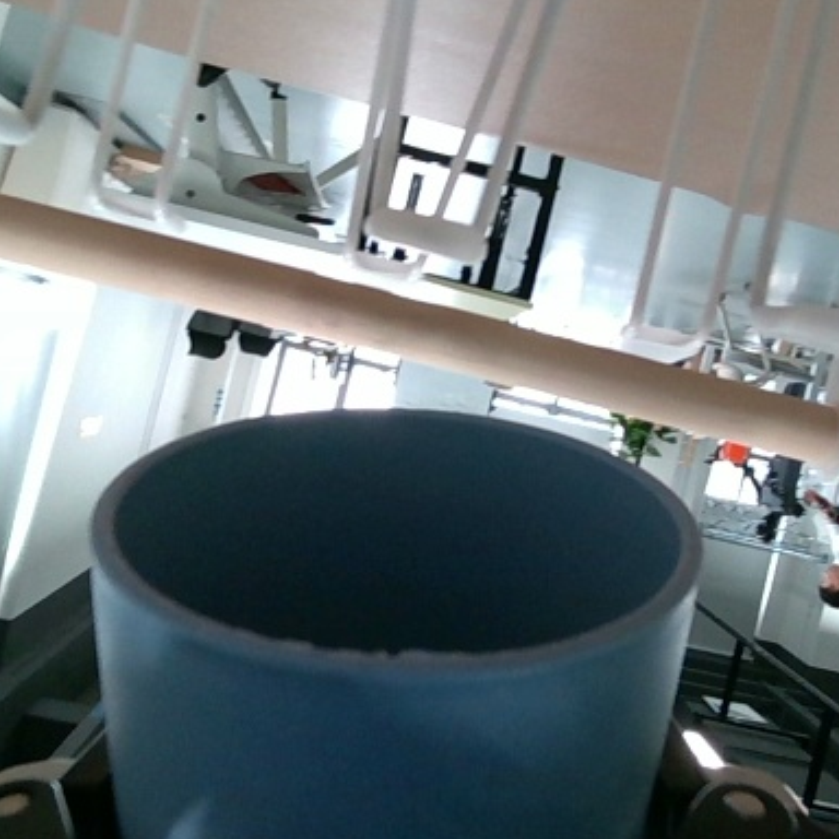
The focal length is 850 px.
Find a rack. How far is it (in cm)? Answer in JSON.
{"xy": [407, 232], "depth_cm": 14.5}
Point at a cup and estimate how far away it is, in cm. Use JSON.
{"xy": [398, 669], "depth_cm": 8.3}
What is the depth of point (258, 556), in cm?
14.5
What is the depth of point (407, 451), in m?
0.15
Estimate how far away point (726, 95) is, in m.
0.41
